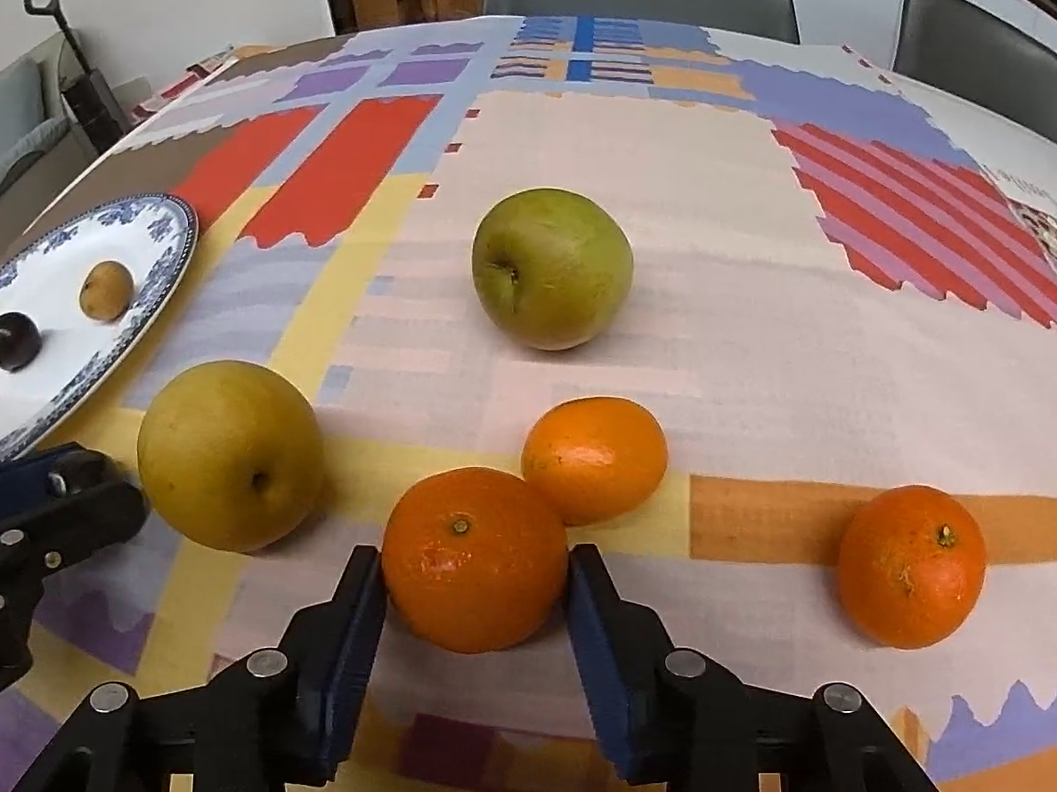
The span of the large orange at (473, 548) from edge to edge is 3.8 cm.
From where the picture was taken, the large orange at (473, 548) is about 10.2 cm away.
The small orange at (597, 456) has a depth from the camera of 11.9 cm.
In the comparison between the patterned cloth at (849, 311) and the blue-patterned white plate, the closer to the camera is the patterned cloth.
